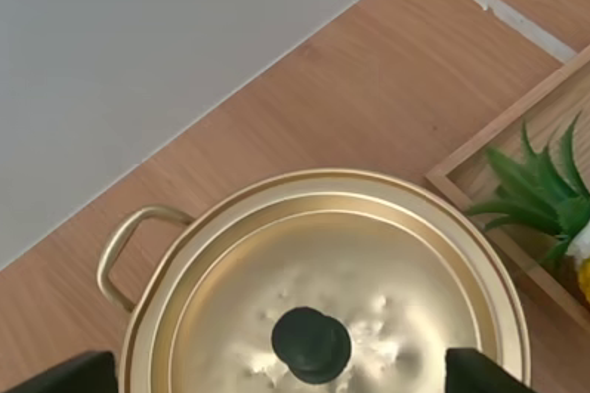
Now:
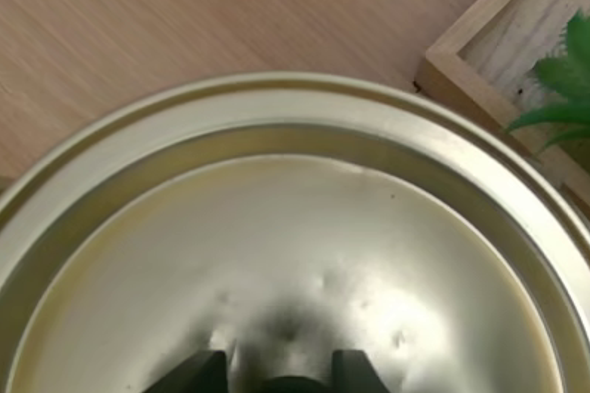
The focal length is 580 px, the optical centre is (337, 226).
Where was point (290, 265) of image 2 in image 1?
[318, 263]
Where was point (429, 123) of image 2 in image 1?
[401, 196]
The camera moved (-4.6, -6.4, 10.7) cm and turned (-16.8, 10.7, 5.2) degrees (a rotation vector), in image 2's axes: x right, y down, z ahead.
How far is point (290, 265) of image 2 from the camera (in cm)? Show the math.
Same point in image 1: (318, 263)
Lens distortion: small
Without the rotation = (318, 263) rotated by (16.8, -10.7, -5.2) degrees = (201, 96)
Parallax in y = 96 - 265 = -169 px
Pixels from centre = 96 - 226 = -130 px
Depth = (focal length * move down - pixels from centre * move ahead) / parallax = (580 * (-6.4) - (-130) * 10.7) / (-169) = (-3712 - (-1391)) / (-169) = -2321 / (-169) = 13.7 cm
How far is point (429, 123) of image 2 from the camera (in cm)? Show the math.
Same point in image 1: (401, 196)
Lens distortion: small
Without the rotation = (401, 196) rotated by (16.8, -10.7, -5.2) degrees = (281, 17)
Parallax in x = 281 - 429 = -148 px
Pixels from centre = 281 - 337 = -56 px
Depth = (focal length * move right - pixels from centre * move ahead) / parallax = (580 * (-4.6) - (-56) * 10.7) / (-148) = (-2668 - (-599.2)) / (-148) = -2068.8 / (-148) = 14.0 cm
